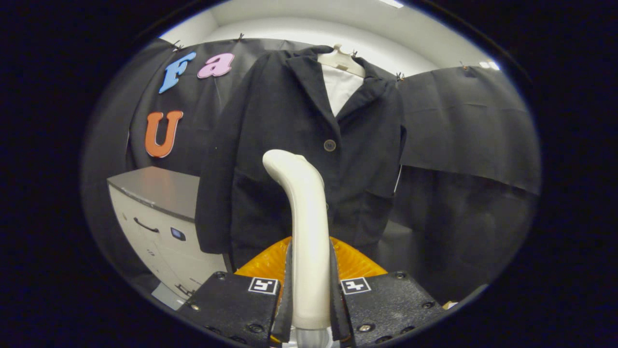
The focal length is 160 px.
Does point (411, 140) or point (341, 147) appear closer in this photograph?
point (341, 147)

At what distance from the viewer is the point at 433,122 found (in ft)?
1.906

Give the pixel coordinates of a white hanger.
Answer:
(342,61)

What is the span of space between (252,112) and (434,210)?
895mm

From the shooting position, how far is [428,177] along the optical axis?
2.261ft

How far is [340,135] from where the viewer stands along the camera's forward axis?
10.43 inches

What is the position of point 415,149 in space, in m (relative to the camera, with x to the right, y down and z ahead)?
(0.562, -0.167, 0.706)

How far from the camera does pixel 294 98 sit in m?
0.249

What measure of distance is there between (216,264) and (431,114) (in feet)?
3.711

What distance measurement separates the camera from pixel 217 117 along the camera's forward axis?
0.600 m

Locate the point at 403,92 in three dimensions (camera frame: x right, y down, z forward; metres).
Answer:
(0.630, -0.671, 0.784)

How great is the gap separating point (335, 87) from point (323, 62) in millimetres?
103

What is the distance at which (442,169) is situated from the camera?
0.533m

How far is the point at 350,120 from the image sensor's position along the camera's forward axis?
282 millimetres

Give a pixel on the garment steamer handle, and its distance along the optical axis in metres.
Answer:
(304, 217), 0.119 metres

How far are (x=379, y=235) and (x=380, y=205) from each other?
0.311 ft

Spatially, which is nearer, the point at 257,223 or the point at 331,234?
the point at 257,223

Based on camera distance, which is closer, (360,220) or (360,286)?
(360,286)

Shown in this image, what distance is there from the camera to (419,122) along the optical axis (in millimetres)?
678
